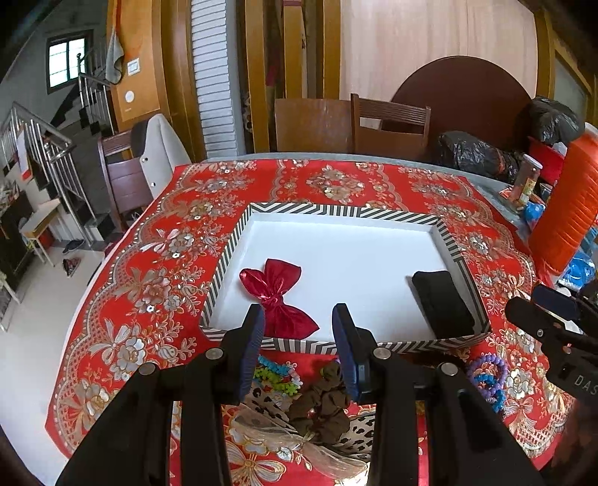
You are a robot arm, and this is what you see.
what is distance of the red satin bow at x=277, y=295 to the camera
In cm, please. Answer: ~25.1 cm
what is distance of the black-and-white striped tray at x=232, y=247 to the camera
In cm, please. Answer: ~30.4 cm
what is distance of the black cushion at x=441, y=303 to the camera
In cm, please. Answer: ~23.3 cm
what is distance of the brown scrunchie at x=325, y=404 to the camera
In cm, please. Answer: ~16.7 cm
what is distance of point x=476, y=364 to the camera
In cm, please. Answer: ~18.6 cm
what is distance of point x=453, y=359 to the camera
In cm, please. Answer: ~19.7 cm
